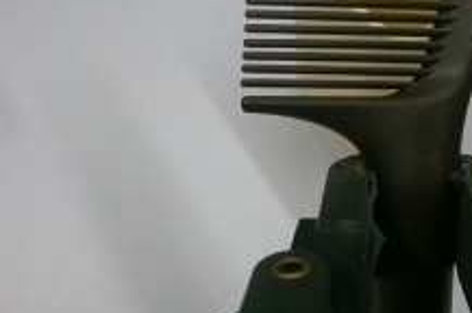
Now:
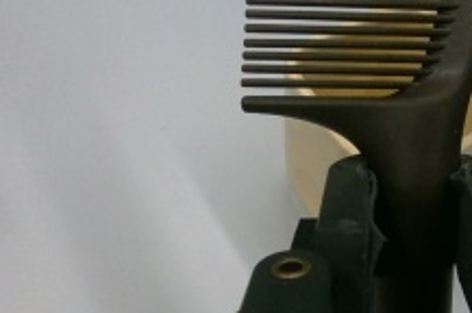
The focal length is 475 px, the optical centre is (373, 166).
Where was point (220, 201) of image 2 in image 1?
[231, 108]
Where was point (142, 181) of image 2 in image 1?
[152, 90]
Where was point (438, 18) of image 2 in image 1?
moved
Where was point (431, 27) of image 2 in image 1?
moved
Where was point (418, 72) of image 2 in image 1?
moved
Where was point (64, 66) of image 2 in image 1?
out of view
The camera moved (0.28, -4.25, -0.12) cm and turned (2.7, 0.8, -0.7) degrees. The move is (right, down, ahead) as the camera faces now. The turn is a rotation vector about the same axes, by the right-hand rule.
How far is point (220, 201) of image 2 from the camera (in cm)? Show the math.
Same point in image 1: (231, 108)
Lens distortion: small
Corrected for the turn = (231, 108) rotated by (-2.7, -0.8, 0.7) degrees = (225, 129)
Disparity in y = 129 - 201 = -72 px
Pixels from centre = 129 - 166 = -37 px
Depth = (focal length * move down - pixels from centre * move ahead) / disparity = (475 * (-4.25) - (-37) * (-0.12)) / (-72) = (-2018.75 - 4.44) / (-72) = -2023.19 / (-72) = 28.1 cm
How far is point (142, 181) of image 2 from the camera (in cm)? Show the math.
Same point in image 1: (152, 90)
Lens distortion: small
Corrected for the turn = (152, 90) rotated by (-2.7, -0.8, 0.7) degrees = (146, 110)
Disparity in y = 110 - 181 = -71 px
Pixels from centre = 110 - 166 = -56 px
Depth = (focal length * move down - pixels from centre * move ahead) / disparity = (475 * (-4.25) - (-56) * (-0.12)) / (-71) = (-2018.75 - 6.72) / (-71) = -2025.47 / (-71) = 28.5 cm
